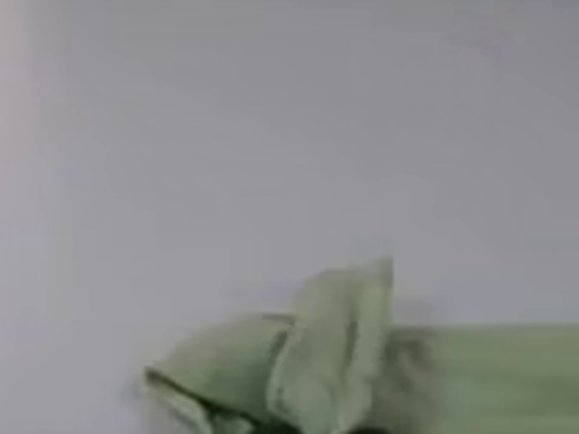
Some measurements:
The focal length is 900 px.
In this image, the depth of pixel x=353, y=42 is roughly 44.6 cm.
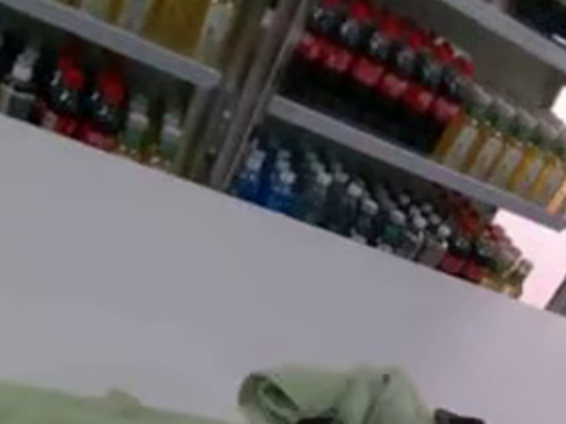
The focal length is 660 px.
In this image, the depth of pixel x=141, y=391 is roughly 32.4 cm.
